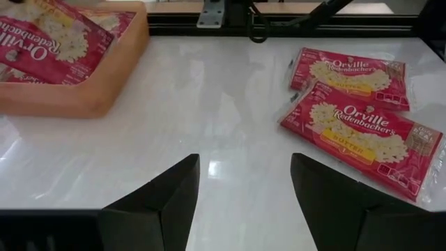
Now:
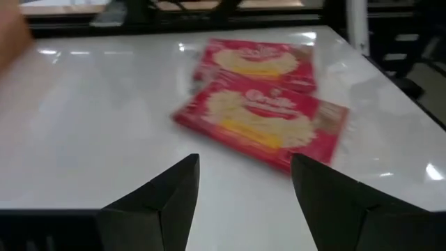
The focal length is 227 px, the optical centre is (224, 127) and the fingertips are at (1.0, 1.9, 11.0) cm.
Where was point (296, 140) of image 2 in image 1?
[390, 156]
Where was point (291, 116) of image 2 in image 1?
[385, 133]
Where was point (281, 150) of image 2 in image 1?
[378, 163]
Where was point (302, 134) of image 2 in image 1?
[396, 152]
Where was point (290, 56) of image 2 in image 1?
[383, 73]
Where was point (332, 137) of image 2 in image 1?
[425, 158]
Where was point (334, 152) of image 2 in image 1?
[426, 172]
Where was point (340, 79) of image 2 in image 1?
[431, 100]
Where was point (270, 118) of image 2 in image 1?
[365, 134]
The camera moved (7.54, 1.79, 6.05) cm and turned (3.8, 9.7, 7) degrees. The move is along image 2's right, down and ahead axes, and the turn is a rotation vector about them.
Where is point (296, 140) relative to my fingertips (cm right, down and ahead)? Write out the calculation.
Same point in image 1: (390, 156)
Lens distortion: small
Without the rotation = (390, 156) rotated by (-3.8, -9.7, -7) degrees = (341, 151)
Parallax in x = 341 − 296 = 45 px
Pixels from centre = 341 − 224 = 117 px
Depth = (focal length × move right − pixels from centre × move ahead) / parallax = (227 × 7.54 − 117 × 6.05) / 45 = (1711.58 − 707.85) / 45 = 1003.73 / 45 = 22.3 cm
Right of the camera = (x − centre x) × depth / focal length = (296 − 224) × 22.3 / 227 = 7.1 cm
Down from the camera = (y − centre y) × depth / focal length = (140 − 127) × 22.3 / 227 = 1.3 cm
Offset = (right, down, depth) − fingertips = (7.1, 1.3, 22.3) − (1.0, 1.9, 11.0) = (6.1, -0.6, 11.3) cm
Would the fingertips close on that exact spot? no
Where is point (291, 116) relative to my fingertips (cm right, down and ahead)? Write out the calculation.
Same point in image 1: (385, 133)
Lens distortion: small
Without the rotation = (385, 133) rotated by (-3.8, -9.7, -7) degrees = (334, 131)
Parallax in x = 334 − 291 = 43 px
Pixels from centre = 334 − 224 = 110 px
Depth = (focal length × move right − pixels from centre × move ahead) / parallax = (227 × 7.54 − 110 × 6.05) / 43 = (1711.58 − 665.5) / 43 = 1046.08 / 43 = 24.3 cm
Right of the camera = (x − centre x) × depth / focal length = (291 − 224) × 24.3 / 227 = 7.2 cm
Down from the camera = (y − centre y) × depth / focal length = (116 − 127) × 24.3 / 227 = -1.2 cm
Offset = (right, down, depth) − fingertips = (7.2, -1.2, 24.3) − (1.0, 1.9, 11.0) = (6.2, -3.1, 13.3) cm
Would the fingertips close on that exact spot? no
